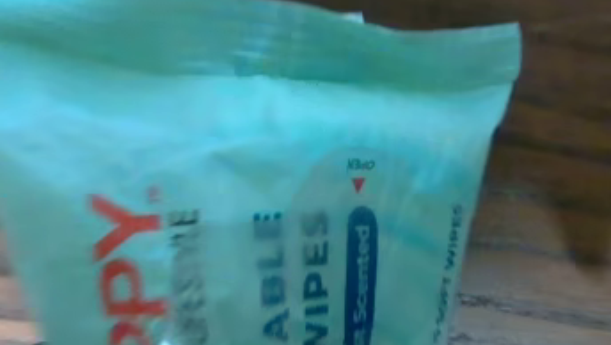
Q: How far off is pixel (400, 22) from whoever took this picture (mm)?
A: ~103 millimetres.
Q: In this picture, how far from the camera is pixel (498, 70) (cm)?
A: ~10.0 centimetres.
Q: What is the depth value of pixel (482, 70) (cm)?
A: ~10.0 centimetres.
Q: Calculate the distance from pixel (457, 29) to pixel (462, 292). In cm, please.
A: ~5.1 centimetres.
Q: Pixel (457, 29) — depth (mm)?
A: ~100 millimetres.
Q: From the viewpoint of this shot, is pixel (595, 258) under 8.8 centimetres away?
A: No.
